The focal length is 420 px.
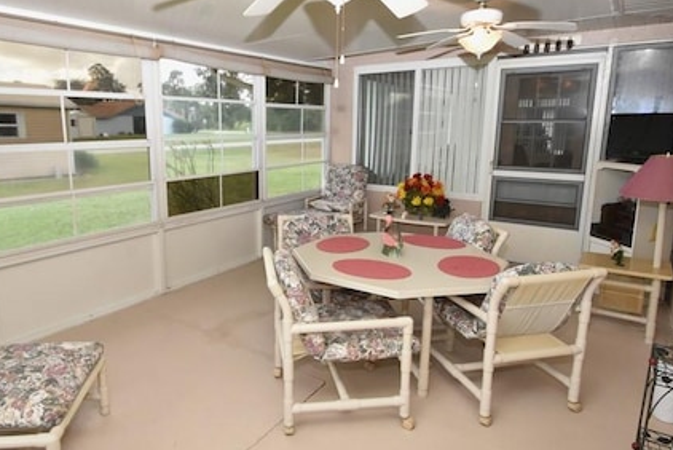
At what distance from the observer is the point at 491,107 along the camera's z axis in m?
4.64

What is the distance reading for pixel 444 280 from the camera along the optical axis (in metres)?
2.36

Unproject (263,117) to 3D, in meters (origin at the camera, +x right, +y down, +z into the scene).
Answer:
(-0.84, -1.22, 4.63)

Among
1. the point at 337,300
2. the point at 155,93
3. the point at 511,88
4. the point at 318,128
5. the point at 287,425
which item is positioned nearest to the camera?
the point at 287,425

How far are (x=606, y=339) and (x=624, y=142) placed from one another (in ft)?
5.77

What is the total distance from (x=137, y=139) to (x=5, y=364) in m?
2.17

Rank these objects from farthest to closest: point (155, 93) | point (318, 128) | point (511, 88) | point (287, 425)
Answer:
point (318, 128), point (511, 88), point (155, 93), point (287, 425)

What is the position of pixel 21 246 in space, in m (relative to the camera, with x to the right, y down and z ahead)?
(-2.21, 0.15, 2.72)

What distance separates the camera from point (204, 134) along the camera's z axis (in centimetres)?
410

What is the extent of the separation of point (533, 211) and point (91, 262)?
4.27 meters

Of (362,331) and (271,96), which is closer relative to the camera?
(362,331)

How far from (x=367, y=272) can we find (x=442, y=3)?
192 centimetres

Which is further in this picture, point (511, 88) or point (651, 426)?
point (511, 88)

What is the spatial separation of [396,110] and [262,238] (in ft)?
7.40

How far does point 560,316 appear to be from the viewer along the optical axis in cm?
237

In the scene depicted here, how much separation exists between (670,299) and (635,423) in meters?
1.87

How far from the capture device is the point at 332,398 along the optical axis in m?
2.43

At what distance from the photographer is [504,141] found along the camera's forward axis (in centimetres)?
468

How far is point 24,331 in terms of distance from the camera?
281cm

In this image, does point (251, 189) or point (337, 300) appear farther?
point (251, 189)

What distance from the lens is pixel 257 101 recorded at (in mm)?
4554

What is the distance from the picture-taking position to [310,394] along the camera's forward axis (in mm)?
2434

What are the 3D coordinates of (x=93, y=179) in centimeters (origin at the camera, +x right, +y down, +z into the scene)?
(-194, -36, 314)
